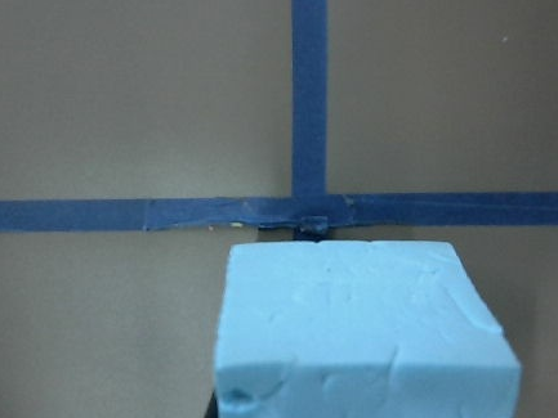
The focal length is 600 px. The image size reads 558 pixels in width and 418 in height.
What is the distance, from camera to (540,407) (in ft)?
0.600

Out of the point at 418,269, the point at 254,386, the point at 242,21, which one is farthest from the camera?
the point at 242,21

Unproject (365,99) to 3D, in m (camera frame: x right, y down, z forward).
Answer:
(0.025, -0.032, 0.172)

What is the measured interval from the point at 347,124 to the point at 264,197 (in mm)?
33

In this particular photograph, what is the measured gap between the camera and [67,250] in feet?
0.625

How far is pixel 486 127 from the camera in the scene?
17.0 cm

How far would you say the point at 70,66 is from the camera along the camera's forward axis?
0.590 ft

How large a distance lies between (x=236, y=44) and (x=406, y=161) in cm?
6.0

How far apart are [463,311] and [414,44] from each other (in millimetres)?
80

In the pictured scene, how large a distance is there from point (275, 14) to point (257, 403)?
0.354 feet

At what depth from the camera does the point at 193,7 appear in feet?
0.567

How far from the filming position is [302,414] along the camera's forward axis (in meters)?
0.118

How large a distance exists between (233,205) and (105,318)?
0.183ft

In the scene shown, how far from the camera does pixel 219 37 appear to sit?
0.174m

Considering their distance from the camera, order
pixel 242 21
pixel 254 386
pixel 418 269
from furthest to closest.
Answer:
pixel 242 21, pixel 418 269, pixel 254 386

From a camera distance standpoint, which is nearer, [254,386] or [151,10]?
[254,386]

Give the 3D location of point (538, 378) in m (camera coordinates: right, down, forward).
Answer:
(0.079, 0.052, 0.181)

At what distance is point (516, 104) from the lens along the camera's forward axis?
0.550 feet

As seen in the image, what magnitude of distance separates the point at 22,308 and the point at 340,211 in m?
0.106

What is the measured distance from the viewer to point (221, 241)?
0.184 meters

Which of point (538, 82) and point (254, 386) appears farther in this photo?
point (538, 82)

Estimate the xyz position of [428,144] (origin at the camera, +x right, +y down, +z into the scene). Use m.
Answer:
(0.043, -0.019, 0.172)
